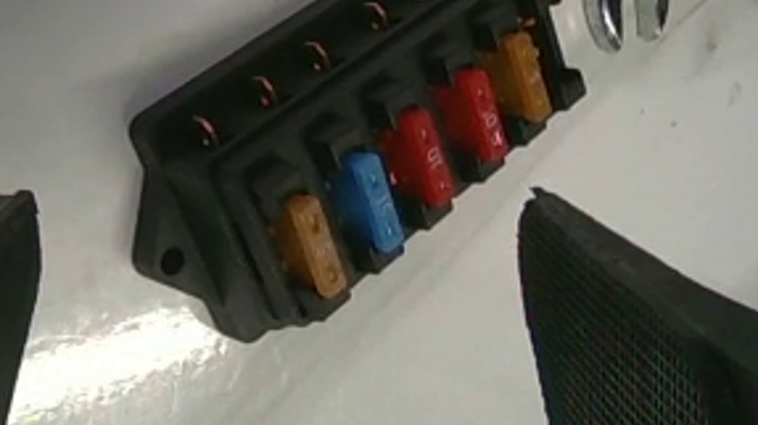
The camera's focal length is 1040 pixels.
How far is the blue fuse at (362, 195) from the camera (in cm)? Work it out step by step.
True span: about 2.0 cm
Opposite edges: (349, 153), (380, 251)
Apparent span = sqrt((380 - 349)^2 + (251 - 153)^2) = 103 px
Depth = focal length * true span / apparent span = 1040 * 2.0 / 103 = 20.2 cm
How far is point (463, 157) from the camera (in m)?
0.210
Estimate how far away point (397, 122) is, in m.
0.197
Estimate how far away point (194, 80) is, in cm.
20.3
